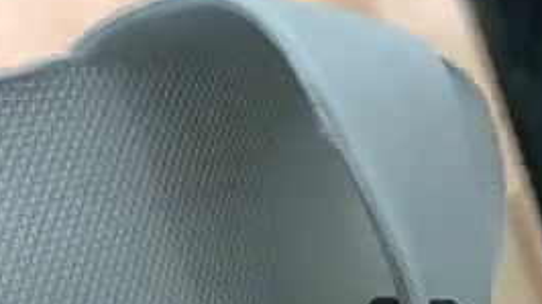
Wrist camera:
For the log: distance between the surface at (410,19) and the surface at (257,213)? In centimeters, please. Use a full sentence. -> The actual distance between the surface at (410,19) and the surface at (257,213) is close to 18.1 centimetres.
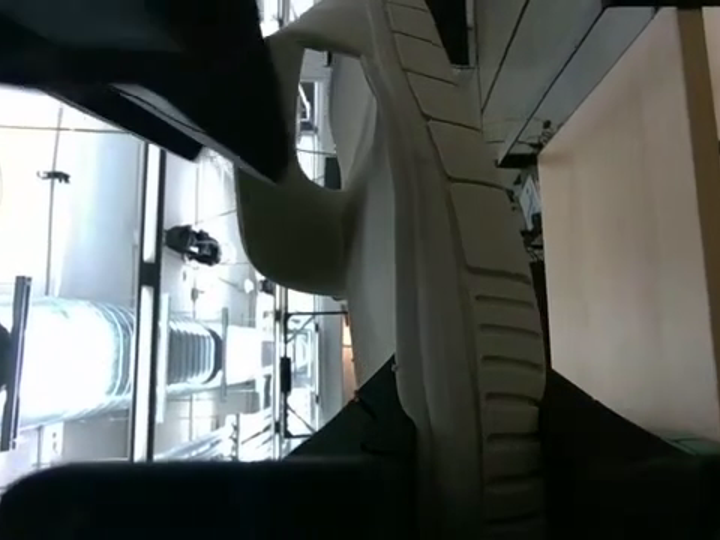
For the log: distance between the surface at (417,165) and the surface at (125,119)? In centimeters, please. Use a full sentence. -> The actual distance between the surface at (417,165) and the surface at (125,119) is close to 10.0 centimetres.
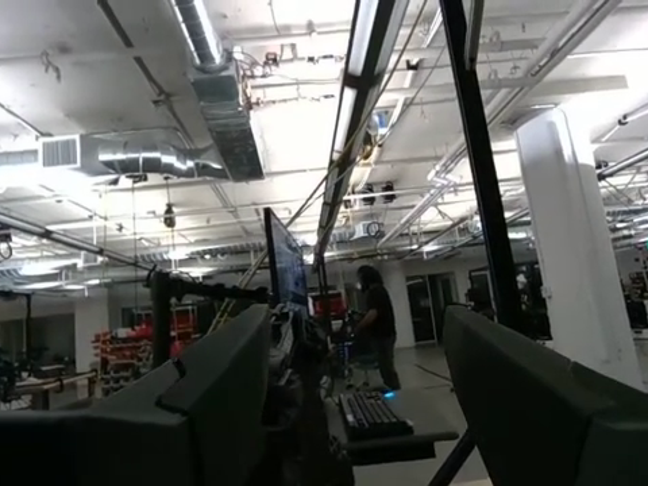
For the log: distance between the surface at (564,172) and the surface at (34,23)? In centimeters, please. Use a full sentence. -> The actual distance between the surface at (564,172) and the surface at (34,23) is close to 398.3 centimetres.
